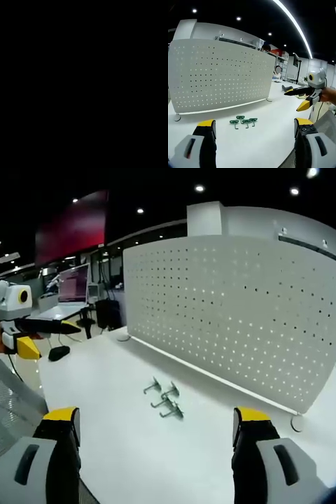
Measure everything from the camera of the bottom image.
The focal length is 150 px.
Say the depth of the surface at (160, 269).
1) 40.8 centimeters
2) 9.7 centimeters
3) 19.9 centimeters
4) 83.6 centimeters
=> 1) 40.8 centimeters
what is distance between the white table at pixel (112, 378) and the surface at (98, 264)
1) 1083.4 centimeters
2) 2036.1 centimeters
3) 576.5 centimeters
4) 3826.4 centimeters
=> 3) 576.5 centimeters
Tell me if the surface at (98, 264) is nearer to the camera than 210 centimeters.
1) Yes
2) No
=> 2) No
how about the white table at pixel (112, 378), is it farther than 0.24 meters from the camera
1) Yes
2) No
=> 1) Yes
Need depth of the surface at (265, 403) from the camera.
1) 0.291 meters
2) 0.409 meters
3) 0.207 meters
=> 1) 0.291 meters
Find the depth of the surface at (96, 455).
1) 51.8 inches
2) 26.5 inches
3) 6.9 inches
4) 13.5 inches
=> 3) 6.9 inches
